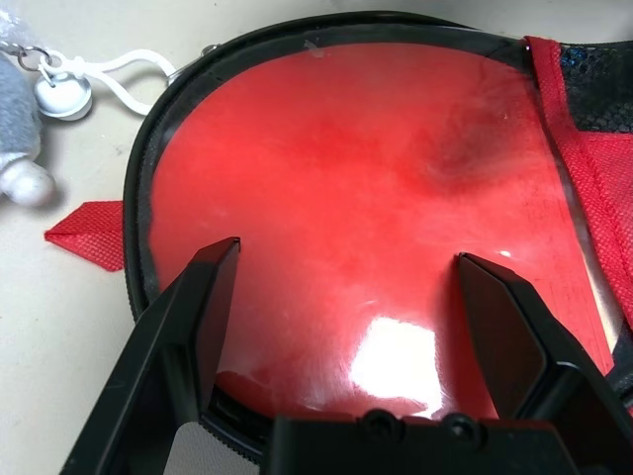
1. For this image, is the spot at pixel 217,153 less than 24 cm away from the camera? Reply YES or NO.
YES
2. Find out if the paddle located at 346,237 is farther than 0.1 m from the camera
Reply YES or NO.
YES
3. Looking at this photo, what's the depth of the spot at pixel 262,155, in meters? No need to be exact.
0.14 m
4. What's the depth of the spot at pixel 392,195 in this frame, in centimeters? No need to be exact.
14 cm
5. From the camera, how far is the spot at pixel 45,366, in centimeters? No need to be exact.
14 cm
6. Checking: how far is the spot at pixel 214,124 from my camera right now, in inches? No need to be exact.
6 in
